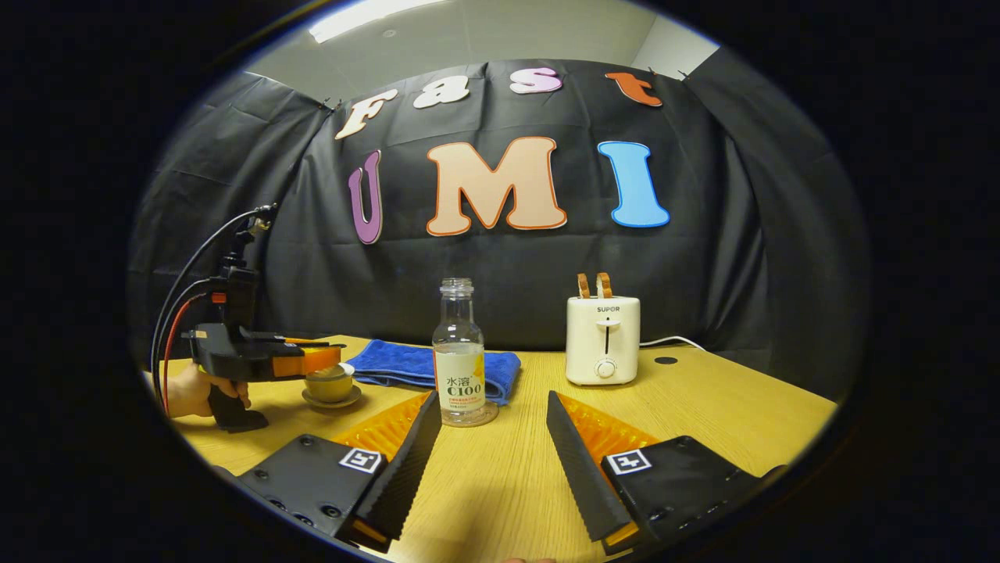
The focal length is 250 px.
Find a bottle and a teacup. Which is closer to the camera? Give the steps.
Bottle: at (458, 352), depth ≈ 27.2 cm
Teacup: at (328, 385), depth ≈ 24.6 cm
Compare the depths: 24.6 < 27.2
Closer to the camera: teacup
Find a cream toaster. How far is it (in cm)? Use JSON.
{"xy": [602, 340], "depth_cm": 36.2}
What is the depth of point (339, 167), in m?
0.73
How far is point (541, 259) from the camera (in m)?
0.60
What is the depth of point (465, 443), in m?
0.23
